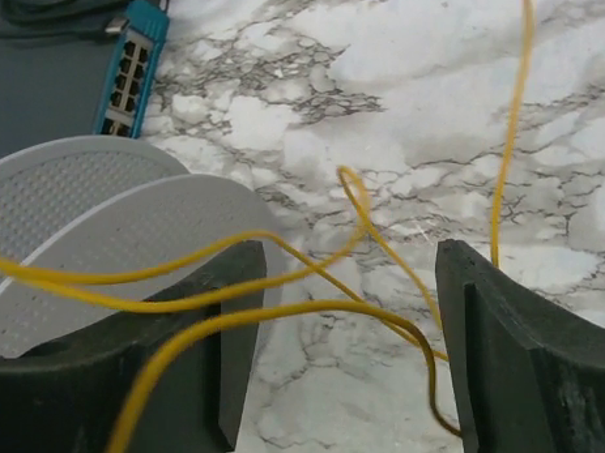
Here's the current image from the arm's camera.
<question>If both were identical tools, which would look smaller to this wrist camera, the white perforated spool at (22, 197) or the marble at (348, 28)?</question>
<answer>the marble</answer>
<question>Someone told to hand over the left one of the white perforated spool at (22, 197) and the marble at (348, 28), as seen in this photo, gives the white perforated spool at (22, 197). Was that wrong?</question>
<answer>no</answer>
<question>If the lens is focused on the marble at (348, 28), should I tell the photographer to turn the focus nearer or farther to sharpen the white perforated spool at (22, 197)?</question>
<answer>nearer</answer>
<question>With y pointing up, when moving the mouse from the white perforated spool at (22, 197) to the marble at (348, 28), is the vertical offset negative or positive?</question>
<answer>positive</answer>
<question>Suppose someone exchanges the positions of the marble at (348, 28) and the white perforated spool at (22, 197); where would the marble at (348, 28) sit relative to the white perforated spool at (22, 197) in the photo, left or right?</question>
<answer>left</answer>
